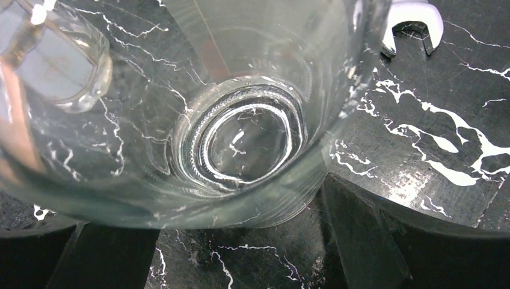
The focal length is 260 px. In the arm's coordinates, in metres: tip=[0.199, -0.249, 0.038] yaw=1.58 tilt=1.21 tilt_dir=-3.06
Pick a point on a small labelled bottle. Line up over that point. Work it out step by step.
Small labelled bottle: at (66, 67)
Going straight down, the gripper lands at: (253, 185)
Gap right in the image ≈ -0.167 m
Gap up in the image ≈ 0.108 m
Image right, in the arm's axes = (cos(yaw), sin(yaw)) = (cos(1.58), sin(1.58)) = (-0.009, 1.000)
Image up, in the arm's axes = (-sin(yaw), cos(yaw)) = (-1.000, -0.009)
Move = gap right · image right + gap up · image up = -0.167 · (-0.009, 1.000) + 0.108 · (-1.000, -0.009) = (-0.106, -0.168) m
Target = tip + move = (0.199, -0.249) + (-0.106, -0.168) = (0.093, -0.417) m
Distance to move = √((-0.106)² + (-0.168)²) = 0.199 m
Lined up to begin with (within 0.02 m)? 0.199 ≥ 0.02, so no
